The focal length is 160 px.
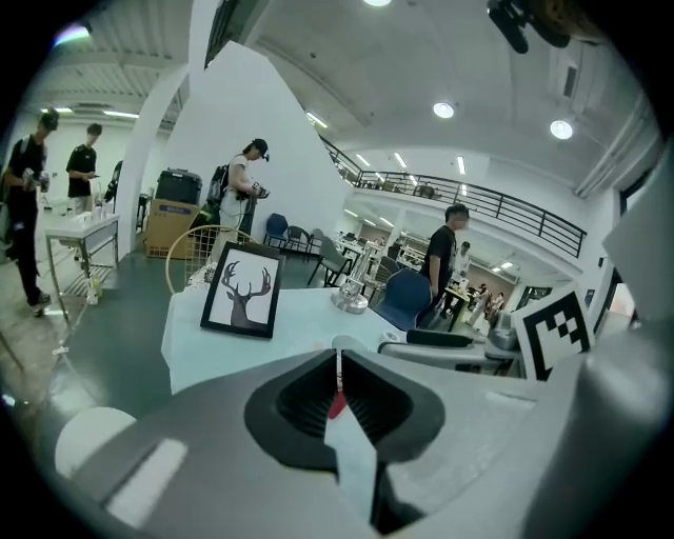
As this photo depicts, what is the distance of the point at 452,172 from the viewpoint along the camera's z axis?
3.531 meters

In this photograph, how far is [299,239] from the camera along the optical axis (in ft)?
10.736

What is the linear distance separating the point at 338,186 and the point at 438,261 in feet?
10.072

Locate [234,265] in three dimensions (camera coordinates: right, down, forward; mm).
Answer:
(-237, -13, 322)

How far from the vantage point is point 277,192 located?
2.649 m

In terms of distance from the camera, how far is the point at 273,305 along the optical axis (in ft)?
1.094

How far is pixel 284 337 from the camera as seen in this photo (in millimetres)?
334

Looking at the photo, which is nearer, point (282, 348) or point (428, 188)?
point (282, 348)

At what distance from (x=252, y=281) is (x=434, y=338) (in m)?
0.361

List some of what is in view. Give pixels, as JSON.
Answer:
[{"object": "red tray", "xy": [338, 405]}]

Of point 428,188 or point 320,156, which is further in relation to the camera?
point 428,188

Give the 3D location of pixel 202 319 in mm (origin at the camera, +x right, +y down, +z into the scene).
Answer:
(-270, 95, 252)

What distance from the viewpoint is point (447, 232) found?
54.30 inches

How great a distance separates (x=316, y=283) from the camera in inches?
95.93

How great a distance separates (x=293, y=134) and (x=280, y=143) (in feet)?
1.075

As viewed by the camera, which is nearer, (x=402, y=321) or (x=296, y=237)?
(x=402, y=321)

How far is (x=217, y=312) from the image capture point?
0.273 metres

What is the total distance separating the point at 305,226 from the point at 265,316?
328.4 cm
